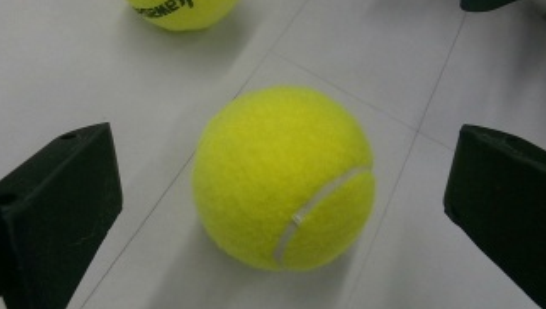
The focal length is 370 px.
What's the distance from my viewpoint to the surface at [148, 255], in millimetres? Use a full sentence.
The surface at [148, 255] sits 147mm from the camera.

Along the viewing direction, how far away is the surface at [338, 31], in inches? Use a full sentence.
The surface at [338, 31] sits 9in from the camera.

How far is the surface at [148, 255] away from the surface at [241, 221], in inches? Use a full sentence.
The surface at [148, 255] and the surface at [241, 221] are 2in apart.

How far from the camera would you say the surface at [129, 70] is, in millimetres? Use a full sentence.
In camera coordinates, the surface at [129, 70] has a depth of 187mm.

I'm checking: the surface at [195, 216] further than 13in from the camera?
no

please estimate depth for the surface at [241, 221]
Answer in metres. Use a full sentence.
From the lens, the surface at [241, 221] is about 0.11m away.

